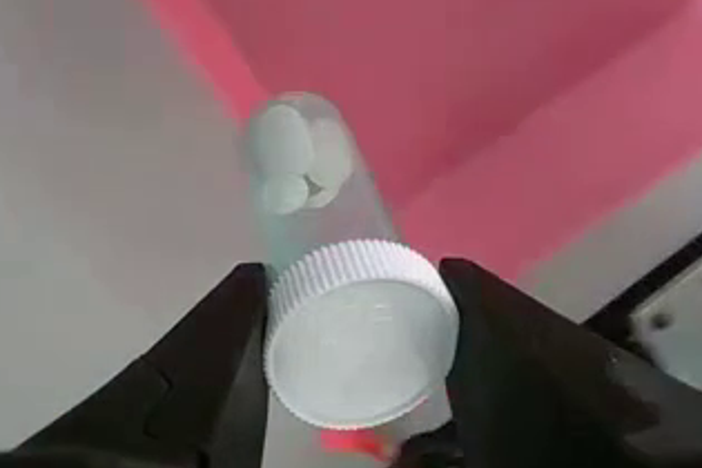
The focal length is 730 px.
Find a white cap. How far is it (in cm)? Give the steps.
Pixel: (359, 348)
Edges: (361, 241), (361, 426)
Span in pixels = 426 - 241 = 185 px
Actual span ≈ 2.6 cm
Depth = focal length × actual span / span in pixels = 730 × 2.6 / 185 = 10.3 cm
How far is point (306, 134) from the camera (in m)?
0.140
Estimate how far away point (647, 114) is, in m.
0.261
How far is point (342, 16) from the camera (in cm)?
26.9
